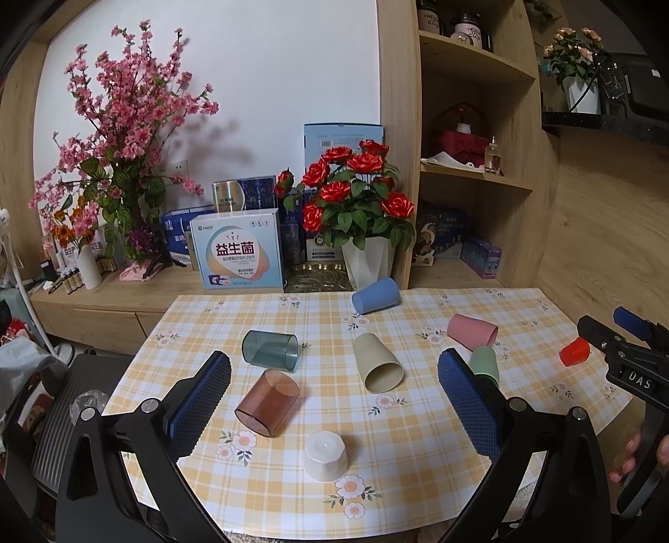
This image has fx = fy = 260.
point 509,395 depth (from camera) (centimetres): 36.8
point 282,79-point 405,369 closer to camera: point 405,369
range to point 279,298 (centimetres): 69.4
distance between point 509,395 and point 262,397 (centimetres): 44.5
